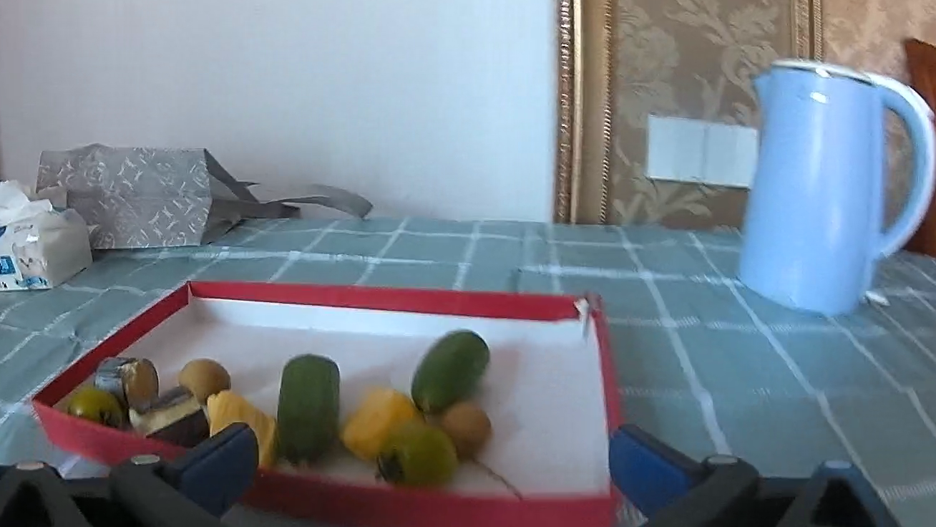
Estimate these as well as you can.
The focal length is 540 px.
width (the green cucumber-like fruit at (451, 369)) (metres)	0.032
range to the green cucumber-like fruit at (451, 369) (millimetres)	278
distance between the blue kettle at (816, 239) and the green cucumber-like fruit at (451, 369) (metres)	0.374
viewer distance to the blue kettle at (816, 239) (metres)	0.396
